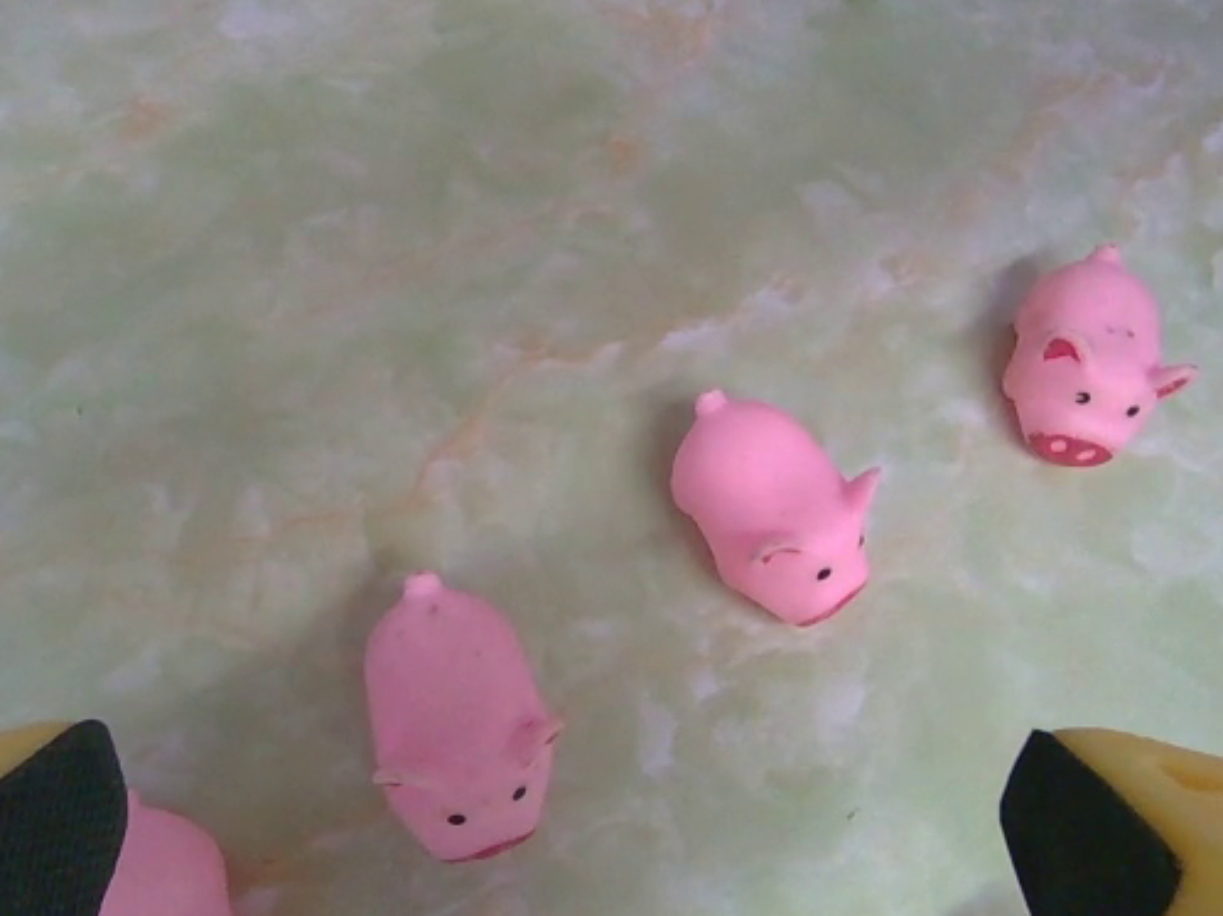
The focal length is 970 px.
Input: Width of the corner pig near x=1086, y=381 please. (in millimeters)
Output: 36 mm
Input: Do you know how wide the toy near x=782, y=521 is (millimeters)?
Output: 44 mm
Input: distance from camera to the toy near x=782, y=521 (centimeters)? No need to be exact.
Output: 18 cm
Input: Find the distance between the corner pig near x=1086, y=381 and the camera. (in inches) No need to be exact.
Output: 8 in
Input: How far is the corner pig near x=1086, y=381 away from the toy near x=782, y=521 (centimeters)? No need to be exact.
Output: 8 cm
